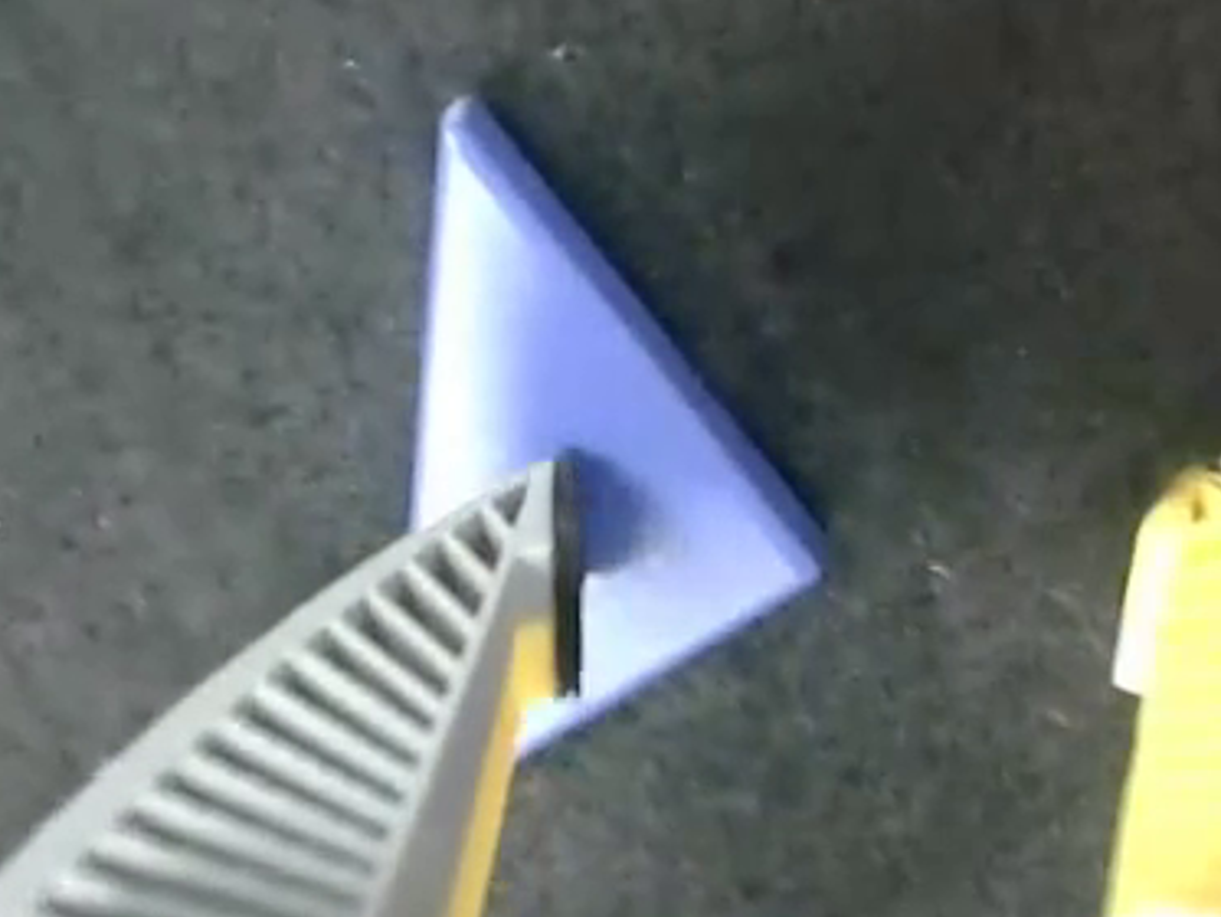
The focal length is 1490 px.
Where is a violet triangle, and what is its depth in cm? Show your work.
Location: (587, 388)
Edge pixels: (429, 252), (680, 659)
Size in pixels = √((680 − 429)² + (659 − 252)²) = 478 px
Real size ≈ 4.0 cm
Distance from the camera = focal length × real size / size in pixels = 1490 × 4.0 / 478 = 12.5 cm
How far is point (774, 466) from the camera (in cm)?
12.4
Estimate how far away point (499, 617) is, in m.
0.103
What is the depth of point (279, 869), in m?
0.082
